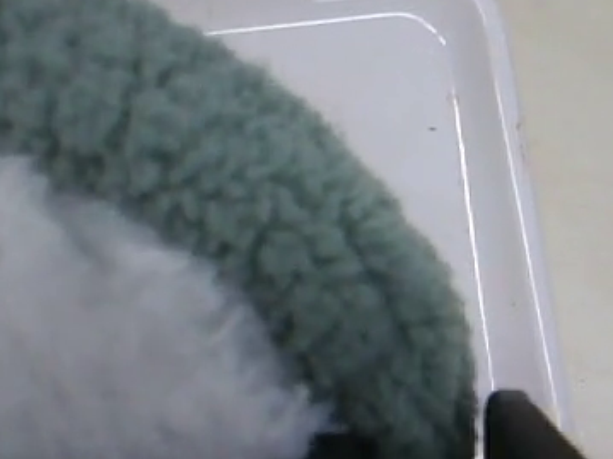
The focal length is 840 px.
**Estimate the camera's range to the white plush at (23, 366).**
About 3.7 in from the camera.

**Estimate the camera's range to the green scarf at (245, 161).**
About 3.6 in from the camera.

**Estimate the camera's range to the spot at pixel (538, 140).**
About 10.7 in from the camera.

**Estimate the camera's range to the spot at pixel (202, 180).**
About 3.6 in from the camera.

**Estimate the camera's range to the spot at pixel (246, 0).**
About 10.7 in from the camera.

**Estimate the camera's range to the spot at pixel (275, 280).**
About 3.7 in from the camera.

